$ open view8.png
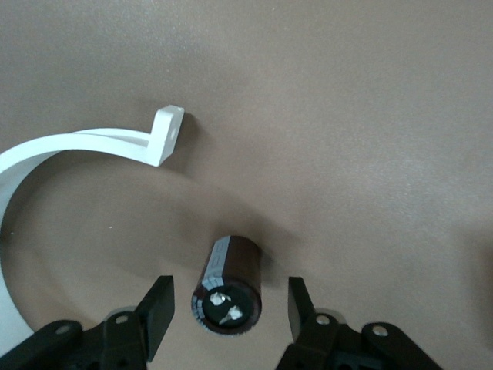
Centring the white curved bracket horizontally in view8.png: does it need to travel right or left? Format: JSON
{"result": "right"}
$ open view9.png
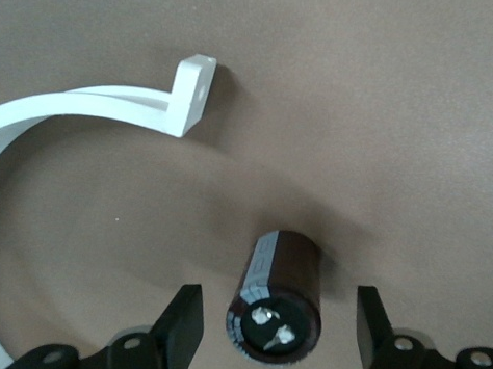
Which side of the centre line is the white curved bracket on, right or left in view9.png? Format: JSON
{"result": "left"}
